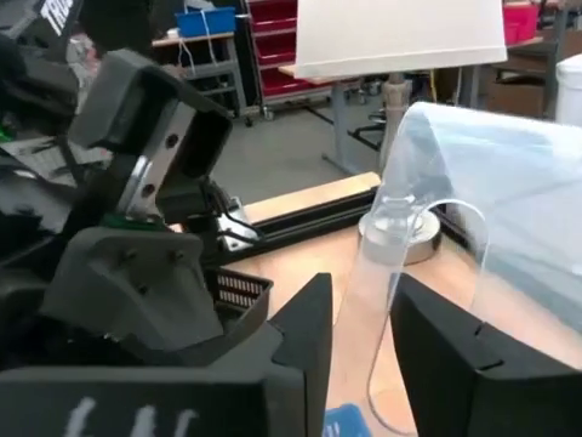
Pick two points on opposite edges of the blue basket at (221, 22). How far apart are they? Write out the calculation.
Physical size: about 49.5 cm
Edge pixels: (178, 25), (235, 19)
Apparent size = sqrt((235 - 178)^2 + (25 - 19)^2) = 57 px
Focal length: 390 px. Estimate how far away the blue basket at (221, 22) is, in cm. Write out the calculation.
Depth = focal length * physical size / apparent size = 390 * 49.5 / 57 = 338.7 cm
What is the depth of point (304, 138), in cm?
351.0
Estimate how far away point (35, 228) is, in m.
0.128
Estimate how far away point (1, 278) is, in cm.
12.0
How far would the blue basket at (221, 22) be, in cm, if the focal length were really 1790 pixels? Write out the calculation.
Depth = focal length * physical size / apparent size = 1790 * 49.5 / 57 = 1554.5 cm
